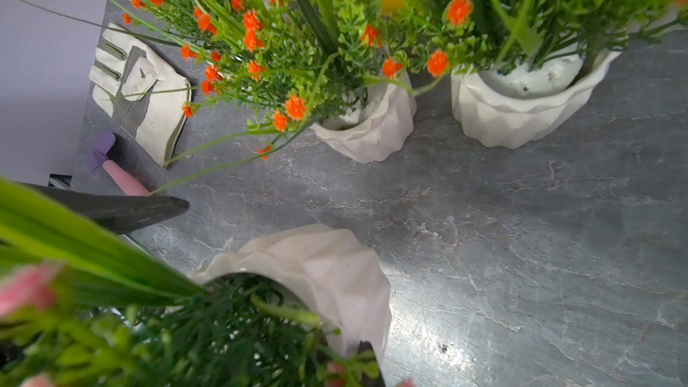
To bring the fingertips to the white pot at pixel x=506, y=121, the gripper must move 0.107 m right, 0.063 m up and 0.115 m forward.
